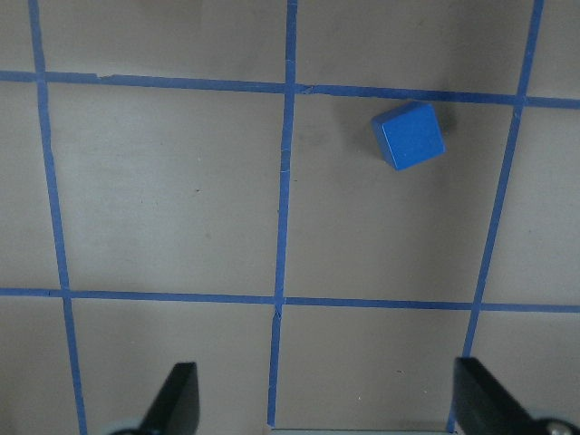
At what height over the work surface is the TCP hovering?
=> The drop is 30.6cm.
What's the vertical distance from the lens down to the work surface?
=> The camera is at 44.0cm.
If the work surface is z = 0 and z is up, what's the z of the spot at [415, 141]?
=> It's 5.1cm up.
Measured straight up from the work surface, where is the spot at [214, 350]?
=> Its height is 0.0cm.
